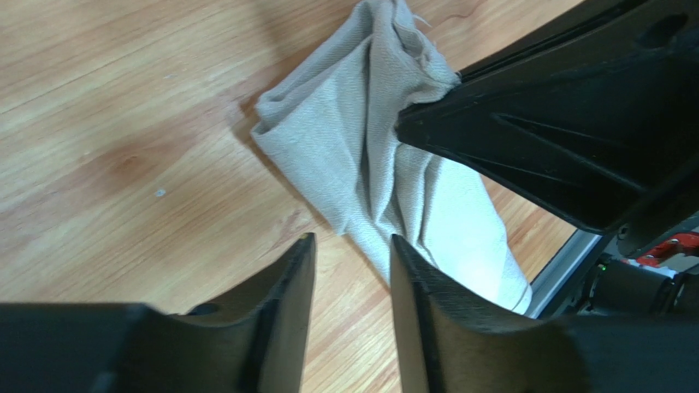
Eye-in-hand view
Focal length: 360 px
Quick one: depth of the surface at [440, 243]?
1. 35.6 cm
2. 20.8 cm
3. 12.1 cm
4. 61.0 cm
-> 2.
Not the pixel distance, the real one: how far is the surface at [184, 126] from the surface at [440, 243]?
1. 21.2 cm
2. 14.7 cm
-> 2.
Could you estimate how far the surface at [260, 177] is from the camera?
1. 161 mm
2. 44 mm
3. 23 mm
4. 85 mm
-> 1.
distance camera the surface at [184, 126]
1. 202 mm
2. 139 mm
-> 2.
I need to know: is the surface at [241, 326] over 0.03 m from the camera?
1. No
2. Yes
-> 2.
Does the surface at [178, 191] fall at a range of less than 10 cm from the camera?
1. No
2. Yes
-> 1.
